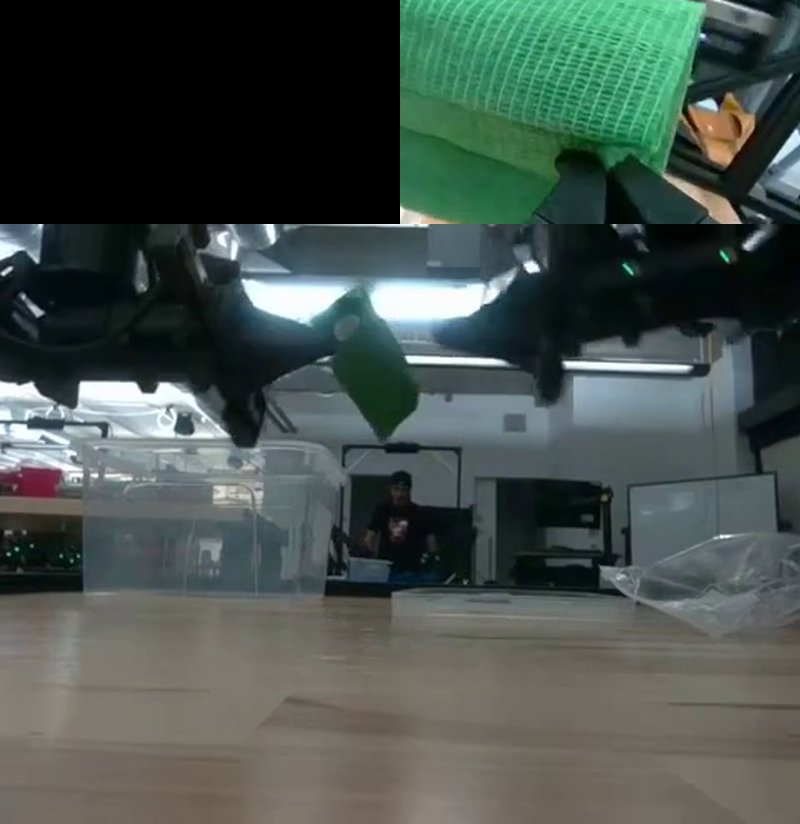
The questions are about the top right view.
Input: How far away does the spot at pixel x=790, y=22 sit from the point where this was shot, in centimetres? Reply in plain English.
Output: The depth of the spot at pixel x=790, y=22 is 23.8 centimeters.
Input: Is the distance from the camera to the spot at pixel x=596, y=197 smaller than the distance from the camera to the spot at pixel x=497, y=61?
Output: Yes
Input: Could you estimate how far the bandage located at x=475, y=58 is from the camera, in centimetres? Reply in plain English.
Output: The bandage located at x=475, y=58 has a depth from the camera of 10.9 centimeters.
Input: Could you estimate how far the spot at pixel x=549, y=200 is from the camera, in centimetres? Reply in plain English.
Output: The image puts the spot at pixel x=549, y=200 at a depth of 7.8 centimeters.
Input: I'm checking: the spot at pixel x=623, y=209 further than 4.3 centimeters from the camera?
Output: Yes
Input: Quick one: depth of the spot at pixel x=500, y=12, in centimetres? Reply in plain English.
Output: The spot at pixel x=500, y=12 sits 11.1 centimeters from the camera.
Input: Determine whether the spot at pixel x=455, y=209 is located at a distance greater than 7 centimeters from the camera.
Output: Yes
